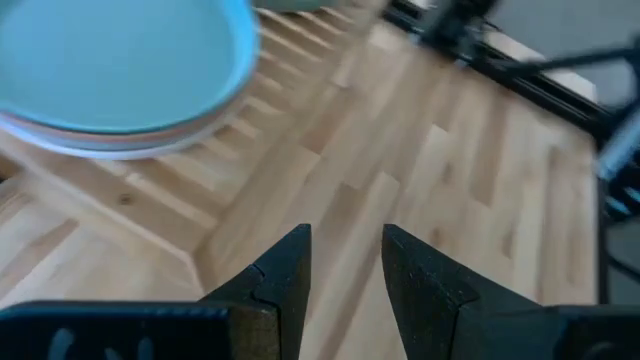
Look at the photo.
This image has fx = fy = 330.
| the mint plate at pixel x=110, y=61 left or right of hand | Left. |
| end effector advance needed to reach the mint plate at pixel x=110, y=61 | 6 inches. |
